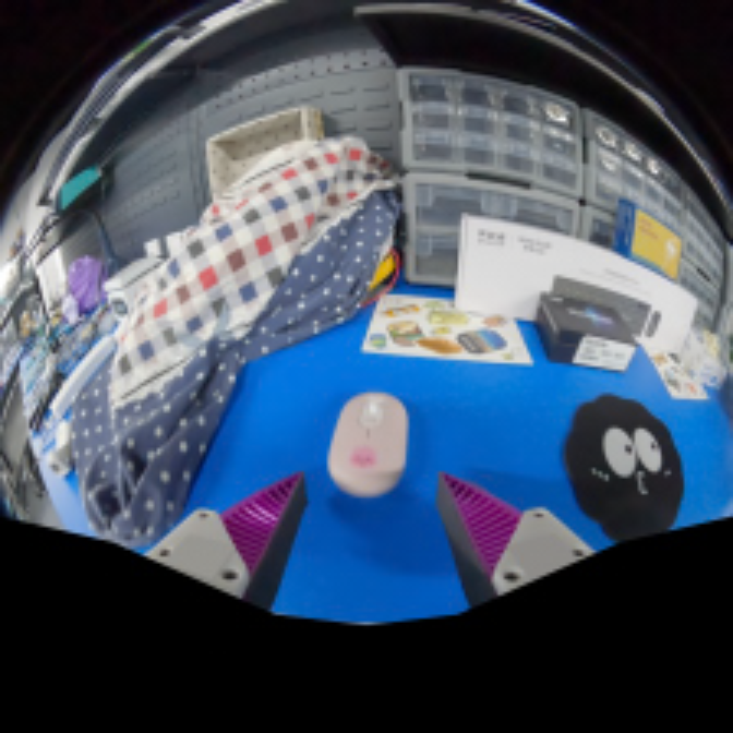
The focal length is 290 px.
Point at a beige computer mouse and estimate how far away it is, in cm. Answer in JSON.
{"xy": [368, 453], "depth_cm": 20.4}
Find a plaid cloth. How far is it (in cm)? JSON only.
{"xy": [227, 269], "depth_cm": 27.3}
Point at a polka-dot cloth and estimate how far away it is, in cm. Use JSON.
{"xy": [139, 463], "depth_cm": 19.1}
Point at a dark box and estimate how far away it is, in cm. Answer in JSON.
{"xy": [571, 332], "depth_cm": 28.0}
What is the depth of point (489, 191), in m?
0.334
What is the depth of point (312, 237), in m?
0.330
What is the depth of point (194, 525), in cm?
8.1
